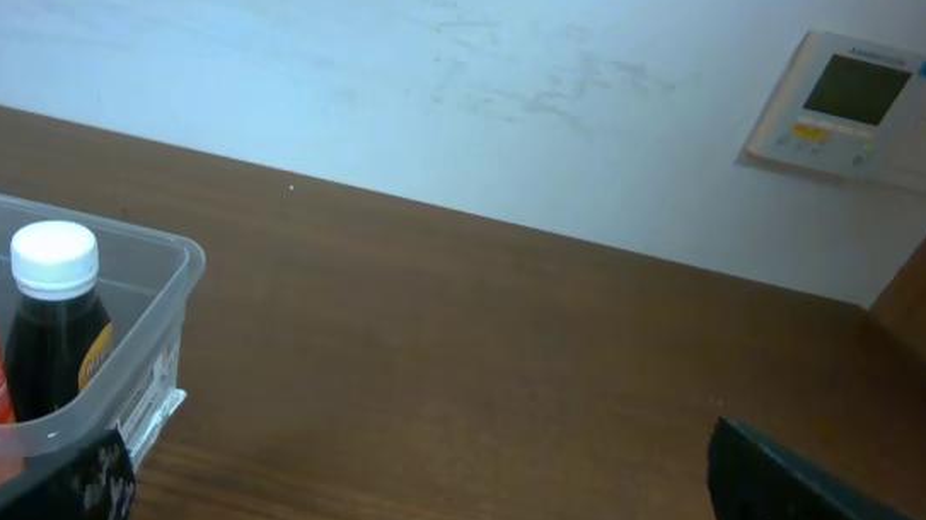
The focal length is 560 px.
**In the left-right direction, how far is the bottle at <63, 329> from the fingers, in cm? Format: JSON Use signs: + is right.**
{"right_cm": -13.8}

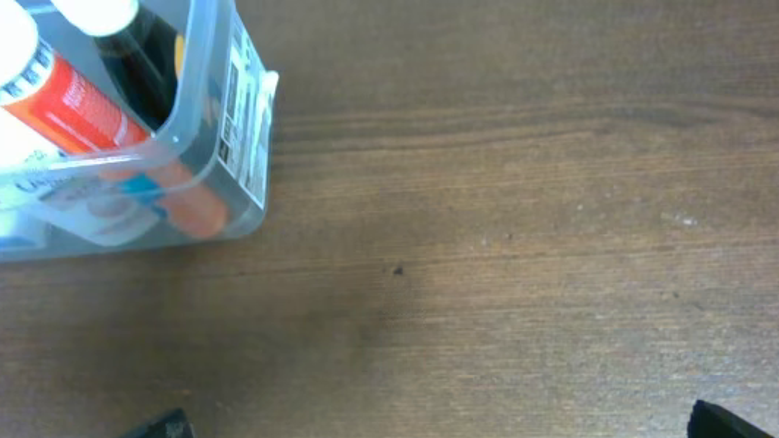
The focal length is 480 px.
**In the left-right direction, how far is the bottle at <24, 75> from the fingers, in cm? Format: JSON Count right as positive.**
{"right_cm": -12.6}

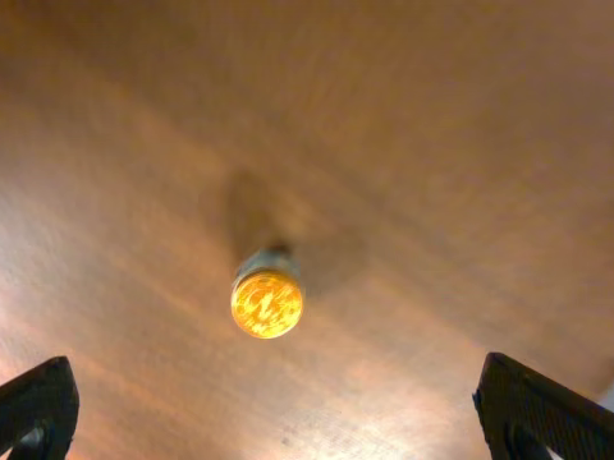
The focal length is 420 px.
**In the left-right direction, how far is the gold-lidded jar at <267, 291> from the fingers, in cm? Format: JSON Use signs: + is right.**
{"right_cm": -0.8}

